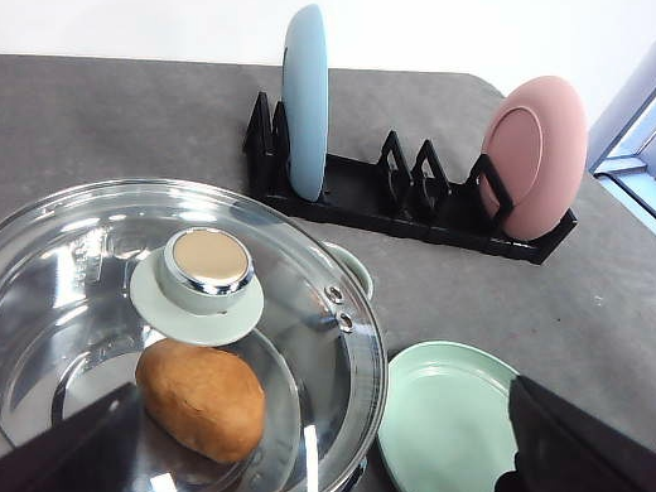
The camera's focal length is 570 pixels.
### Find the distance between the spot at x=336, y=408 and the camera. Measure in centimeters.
roughly 36.2 cm

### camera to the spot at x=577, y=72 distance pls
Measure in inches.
roughly 53.7 in

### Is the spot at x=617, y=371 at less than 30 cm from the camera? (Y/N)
N

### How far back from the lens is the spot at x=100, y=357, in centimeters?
roughly 42.1 cm

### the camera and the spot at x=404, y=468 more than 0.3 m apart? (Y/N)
Y

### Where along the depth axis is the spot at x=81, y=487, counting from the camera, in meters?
roughly 0.098 m

